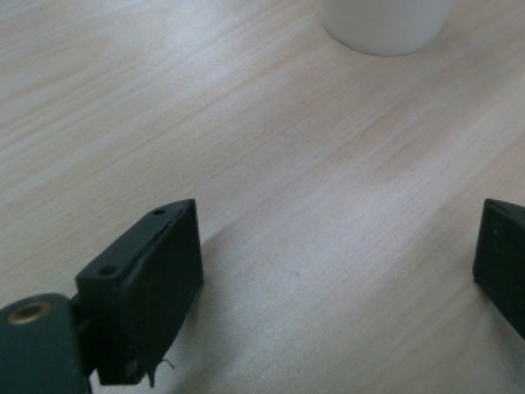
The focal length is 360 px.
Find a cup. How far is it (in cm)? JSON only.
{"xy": [386, 28], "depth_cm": 14.2}
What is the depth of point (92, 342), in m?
0.061
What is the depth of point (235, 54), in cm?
15.2
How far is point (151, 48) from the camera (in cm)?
15.2
